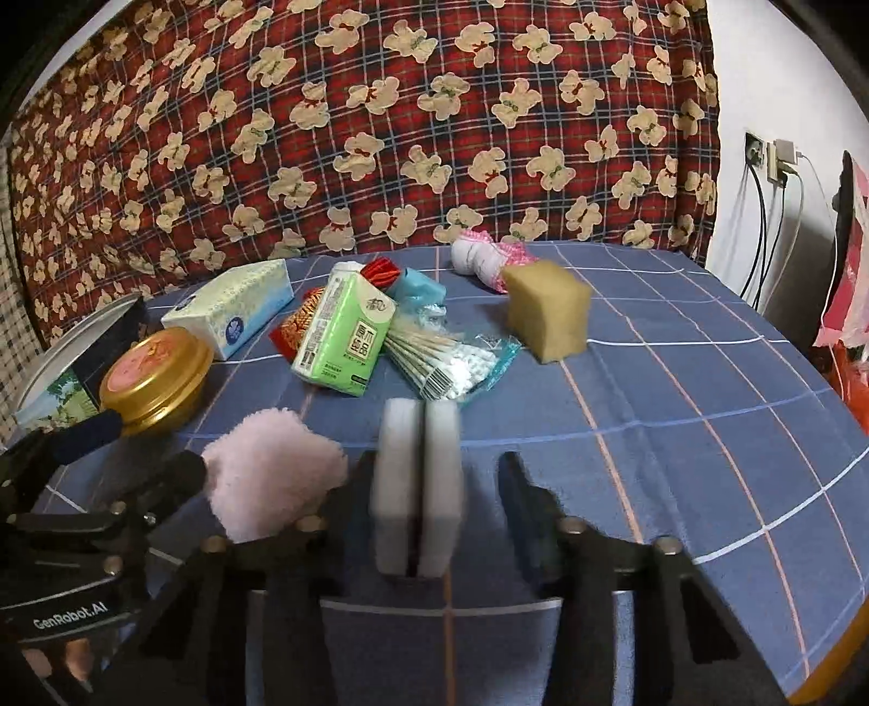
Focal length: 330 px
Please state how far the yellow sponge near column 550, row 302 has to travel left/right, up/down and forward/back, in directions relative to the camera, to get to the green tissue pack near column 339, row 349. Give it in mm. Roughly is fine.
132 mm left, then 33 mm down, then 19 mm back.
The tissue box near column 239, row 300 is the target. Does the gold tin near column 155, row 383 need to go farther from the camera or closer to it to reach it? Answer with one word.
Farther.
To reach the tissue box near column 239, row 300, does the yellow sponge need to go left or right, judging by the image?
Left.
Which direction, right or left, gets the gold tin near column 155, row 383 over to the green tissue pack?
Right.
